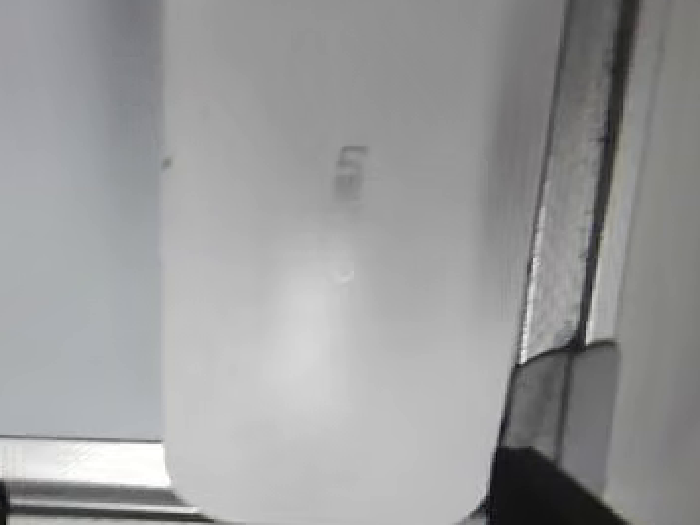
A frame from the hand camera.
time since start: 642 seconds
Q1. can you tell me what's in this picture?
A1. it's a blurry close-up of a smooth, pale object with a small dark mark on it, with shiny metallic-looking strips and greyish surfaces around it.

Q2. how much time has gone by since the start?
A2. 642 seconds have gone by since the start.

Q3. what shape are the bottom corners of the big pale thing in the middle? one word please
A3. rounded

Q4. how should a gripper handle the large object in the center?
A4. grip it gently by its sides, since its surface looks smooth and could be slippery.

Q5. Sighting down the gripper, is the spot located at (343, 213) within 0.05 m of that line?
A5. yes

